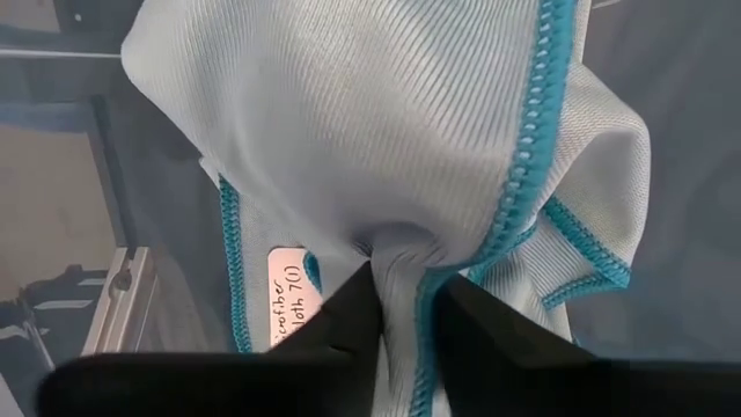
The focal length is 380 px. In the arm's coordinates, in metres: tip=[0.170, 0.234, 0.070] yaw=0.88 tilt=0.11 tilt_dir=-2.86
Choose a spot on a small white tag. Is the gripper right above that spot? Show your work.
Small white tag: pixel (290, 294)
Going straight down, the gripper lands at: (408, 275)
Offset right in the picture ≈ -0.046 m
Offset up in the picture ≈ -0.023 m
Picture right, in the arm's axes = (cos(yaw), sin(yaw)) = (cos(0.88), sin(0.88)) = (0.637, 0.771)
Picture up, in the arm's axes = (-sin(yaw), cos(yaw)) = (-0.771, 0.637)
Move = offset right * picture right + offset up * picture up = -0.046 * (0.637, 0.771) + (-0.023) * (-0.771, 0.637) = (-0.012, -0.050) m
Target = tip + move = (0.170, 0.234) + (-0.012, -0.050) = (0.158, 0.184) m
Length of the move = sqrt((-0.012)^2 + (-0.050)^2) = 0.051 m
Lined up (within 0.02 m)? 0.051 >= 0.02, so no
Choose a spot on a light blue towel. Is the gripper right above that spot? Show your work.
Light blue towel: pixel (382, 127)
Going straight down, the gripper lands at: (408, 275)
Offset right in the picture ≈ -0.007 m
Offset up in the picture ≈ 0.043 m
Picture right, in the arm's axes = (cos(yaw), sin(yaw)) = (cos(0.88), sin(0.88)) = (0.637, 0.771)
Picture up, in the arm's axes = (-sin(yaw), cos(yaw)) = (-0.771, 0.637)
Move = offset right * picture right + offset up * picture up = -0.007 * (0.637, 0.771) + 0.043 * (-0.771, 0.637) = (-0.038, 0.022) m
Target = tip + move = (0.170, 0.234) + (-0.038, 0.022) = (0.132, 0.256) m
Length of the move = sqrt((-0.038)^2 + 0.022^2) = 0.044 m
Lined up (within 0.02 m)? 0.044 >= 0.02, so no
